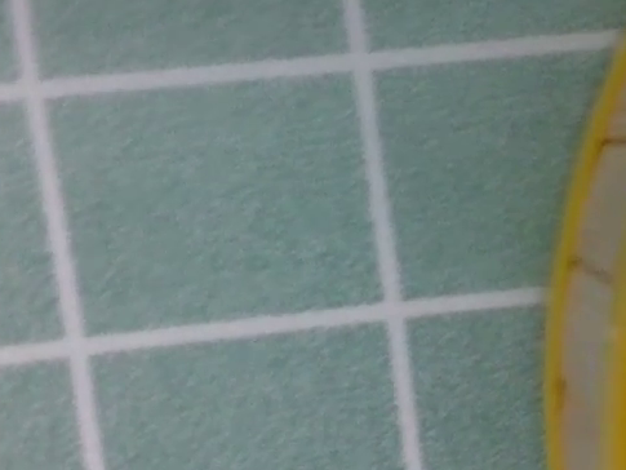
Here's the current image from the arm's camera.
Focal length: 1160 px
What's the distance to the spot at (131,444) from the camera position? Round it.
About 18 cm.
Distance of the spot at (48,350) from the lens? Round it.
About 18 cm.
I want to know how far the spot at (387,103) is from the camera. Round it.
About 18 cm.
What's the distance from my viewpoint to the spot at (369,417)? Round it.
About 18 cm.
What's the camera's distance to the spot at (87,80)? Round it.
About 18 cm.
